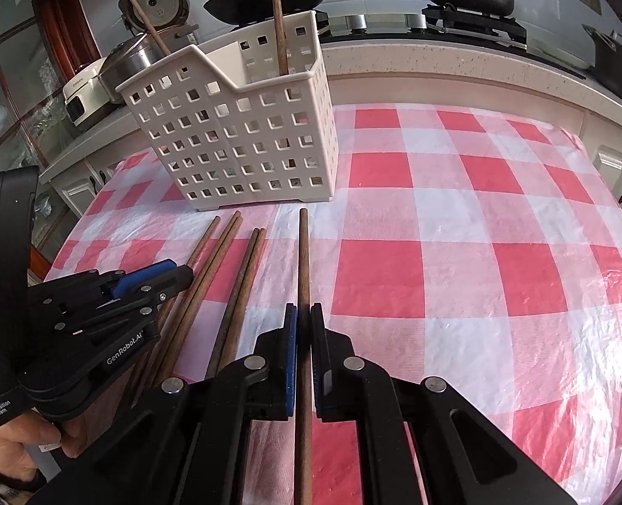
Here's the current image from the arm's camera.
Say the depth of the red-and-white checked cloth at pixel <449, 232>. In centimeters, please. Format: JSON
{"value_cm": 17.2}
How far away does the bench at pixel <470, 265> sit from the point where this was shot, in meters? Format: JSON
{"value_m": 0.152}
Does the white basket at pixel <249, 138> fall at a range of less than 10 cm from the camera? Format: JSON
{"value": false}
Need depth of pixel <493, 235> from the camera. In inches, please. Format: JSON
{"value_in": 6.4}
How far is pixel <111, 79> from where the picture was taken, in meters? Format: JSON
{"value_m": 0.455}
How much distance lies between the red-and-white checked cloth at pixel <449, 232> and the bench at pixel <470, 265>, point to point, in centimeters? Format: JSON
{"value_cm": 3.1}
